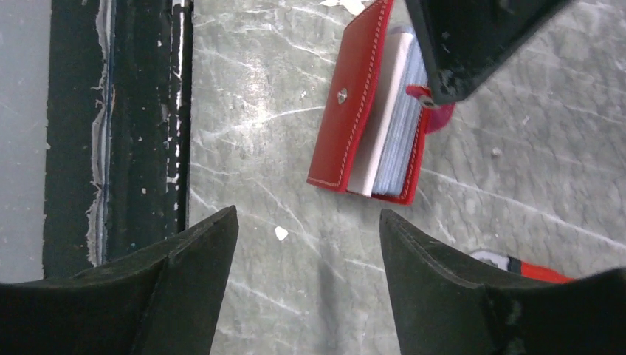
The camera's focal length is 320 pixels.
1. To place the card holder at (346, 131) at the red cover at (357, 69), would a person move it down or up in the picture?
A: down B: up
B
2. which way from the gripper is the card holder at (346, 131) in the image, left or right?
A: left B: right
B
3. Would advancing the gripper 30 millimetres along its pointing direction leave the fingertips short of the point level with the card holder at (346, 131)?
A: Yes B: No
A
4. Determine whether the red cover at (357, 69) lies to the left or right of the gripper fingers in image coordinates.
A: left B: right
B
5. Would the gripper's fingertips be past the red cover at (357, 69) after a 30 millimetres push forward?
A: Yes B: No
B
